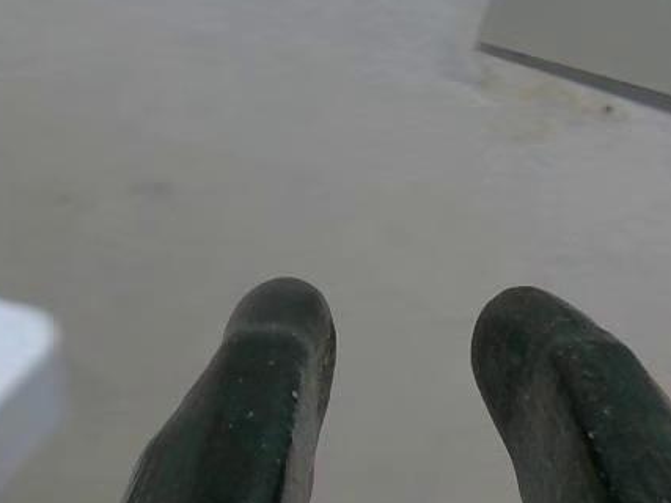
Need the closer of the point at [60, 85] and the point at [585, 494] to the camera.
The point at [585, 494], I think.

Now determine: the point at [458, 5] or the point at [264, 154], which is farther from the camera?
Farther: the point at [264, 154]

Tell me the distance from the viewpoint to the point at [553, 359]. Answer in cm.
Roughly 8 cm.

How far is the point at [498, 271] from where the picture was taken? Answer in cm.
I'd estimate 47 cm.

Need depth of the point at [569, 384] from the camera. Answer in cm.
It's 7 cm away.

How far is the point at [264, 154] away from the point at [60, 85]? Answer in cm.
Around 15 cm, point to point.

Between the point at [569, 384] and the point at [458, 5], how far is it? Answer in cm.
About 36 cm.

